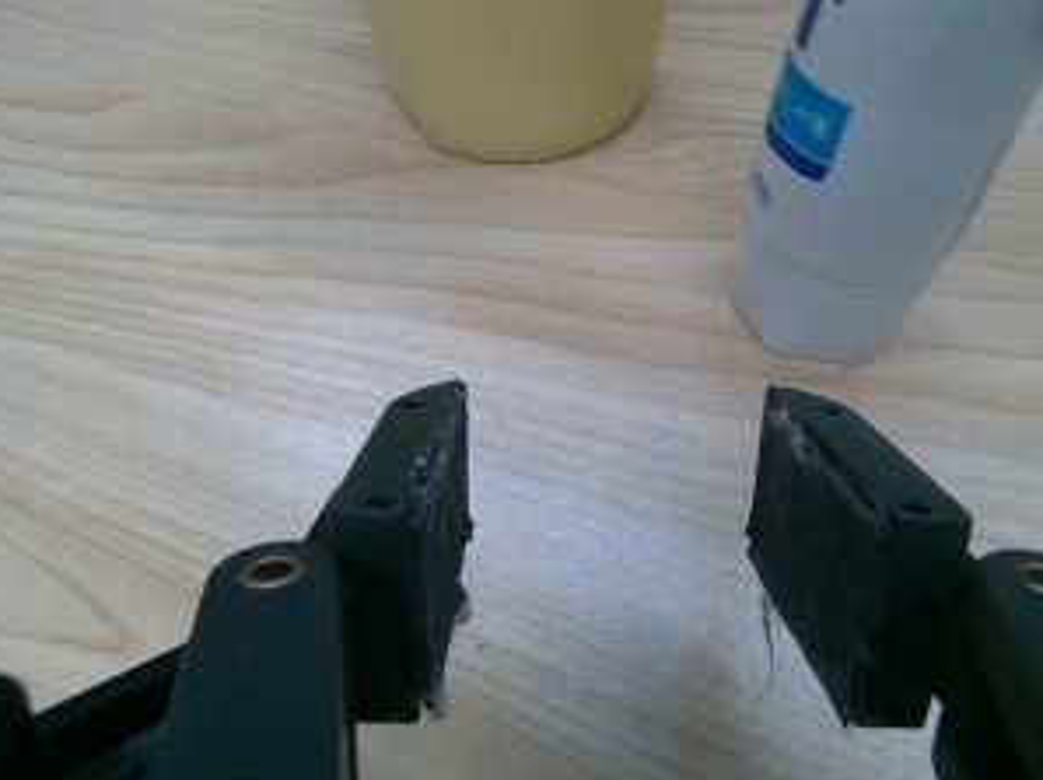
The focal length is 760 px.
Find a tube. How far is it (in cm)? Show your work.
Position in the image: (887, 166)
Edges: (773, 98), (977, 200)
Apparent size = √((977 − 773)² + (200 − 98)²) = 228 px
Physical size ≈ 3.5 cm
Distance = focal length × physical size ÷ apparent size = 760 × 3.5 ÷ 228 = 11.7 cm
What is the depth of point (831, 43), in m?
0.107
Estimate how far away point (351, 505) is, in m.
0.073
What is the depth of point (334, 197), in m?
0.187
